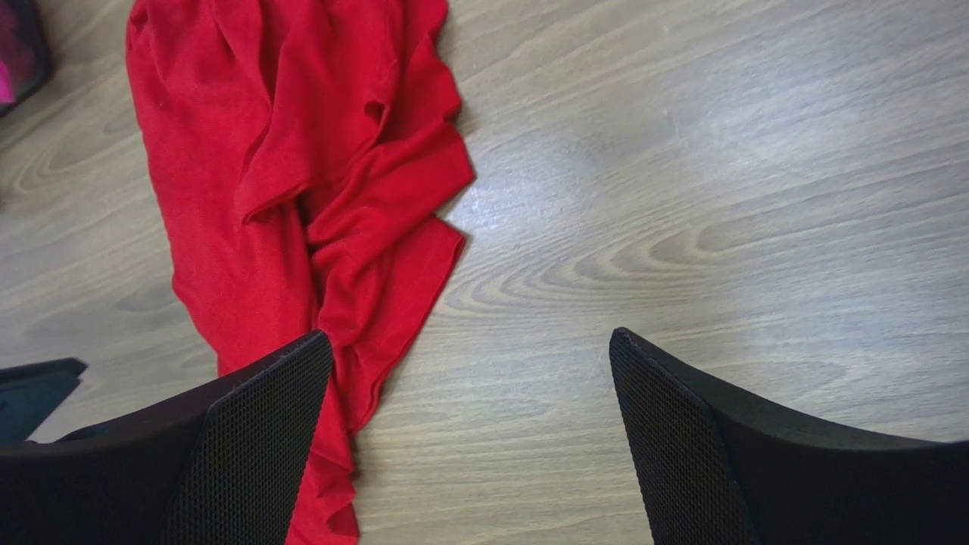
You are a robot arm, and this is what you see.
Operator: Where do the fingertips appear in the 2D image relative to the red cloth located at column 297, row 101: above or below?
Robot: below
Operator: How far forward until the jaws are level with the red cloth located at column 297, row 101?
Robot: approximately 0.186 metres
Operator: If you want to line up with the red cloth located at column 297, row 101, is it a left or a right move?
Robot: left
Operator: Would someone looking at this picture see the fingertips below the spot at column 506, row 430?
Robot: no
